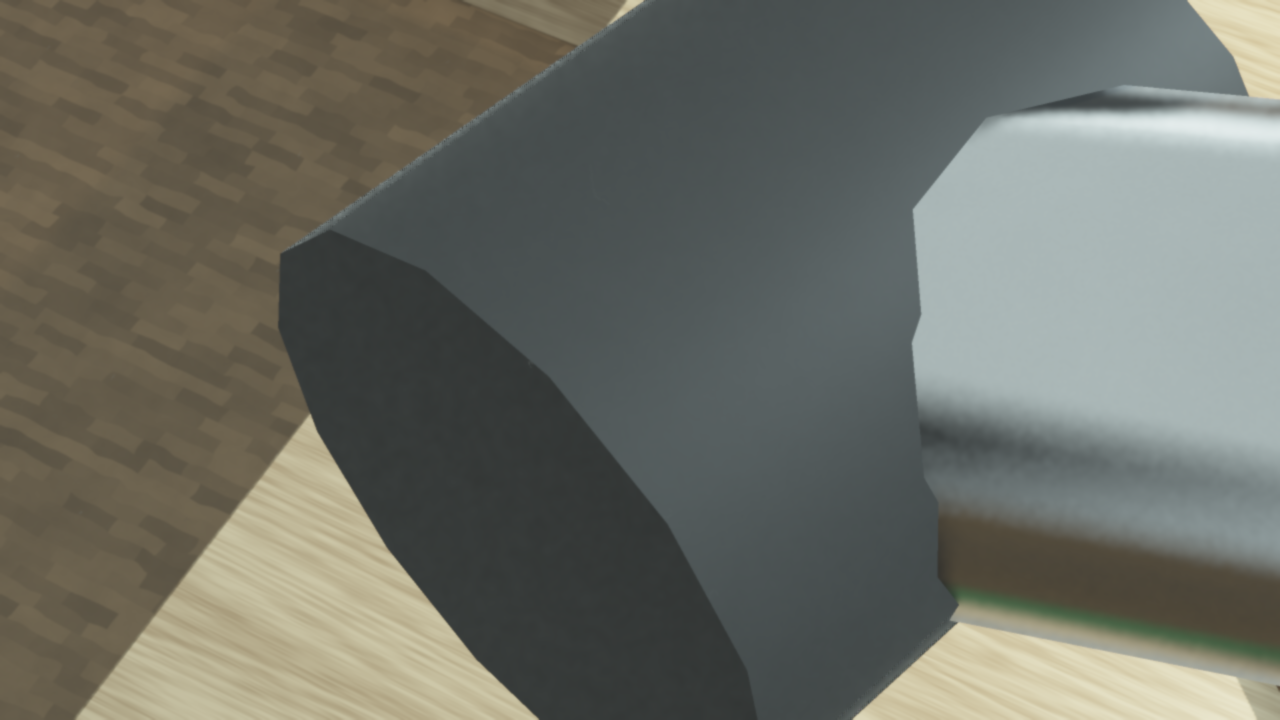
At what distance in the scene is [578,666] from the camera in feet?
1.146

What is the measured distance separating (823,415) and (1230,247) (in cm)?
5.6

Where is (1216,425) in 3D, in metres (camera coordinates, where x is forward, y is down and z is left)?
(0.294, 0.008, -0.072)

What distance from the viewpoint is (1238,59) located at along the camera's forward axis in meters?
1.198

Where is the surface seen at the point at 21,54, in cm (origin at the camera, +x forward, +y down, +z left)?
(221.1, -28.8, 58.3)

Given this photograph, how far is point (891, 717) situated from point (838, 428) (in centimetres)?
69.1

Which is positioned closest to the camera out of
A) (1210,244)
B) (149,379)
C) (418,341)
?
(1210,244)

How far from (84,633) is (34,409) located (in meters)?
0.227

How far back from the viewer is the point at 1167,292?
298 mm

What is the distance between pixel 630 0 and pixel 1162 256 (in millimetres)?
948

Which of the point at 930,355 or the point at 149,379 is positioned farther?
the point at 149,379

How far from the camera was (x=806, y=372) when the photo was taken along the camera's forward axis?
0.303 m

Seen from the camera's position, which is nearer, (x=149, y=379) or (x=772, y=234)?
(x=772, y=234)

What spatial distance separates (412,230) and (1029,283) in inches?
3.21

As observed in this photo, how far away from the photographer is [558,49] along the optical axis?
2.205 m

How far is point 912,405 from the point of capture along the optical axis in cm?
31.1

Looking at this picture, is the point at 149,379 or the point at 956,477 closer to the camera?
the point at 956,477

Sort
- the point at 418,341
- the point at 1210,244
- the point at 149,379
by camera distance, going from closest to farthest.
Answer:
1. the point at 1210,244
2. the point at 418,341
3. the point at 149,379

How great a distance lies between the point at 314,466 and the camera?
105.6 cm

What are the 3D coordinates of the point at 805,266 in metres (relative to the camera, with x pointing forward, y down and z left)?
(0.308, -0.012, -0.022)

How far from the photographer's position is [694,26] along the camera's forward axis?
1.098ft

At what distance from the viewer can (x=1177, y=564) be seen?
30.3 cm
